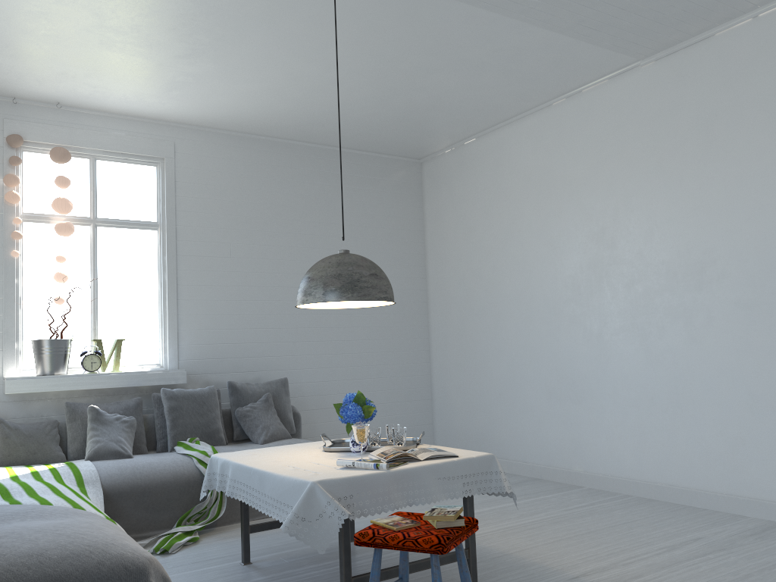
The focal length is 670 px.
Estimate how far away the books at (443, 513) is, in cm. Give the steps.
Edge pixels: (424, 514), (461, 513)
Real size ~ 15.9 cm
Apparent size = sqrt((461 - 424)**2 + (514 - 513)**2) = 37 px
Depth = focal length * real size / apparent size = 670 * 15.9 / 37 = 287.9 cm
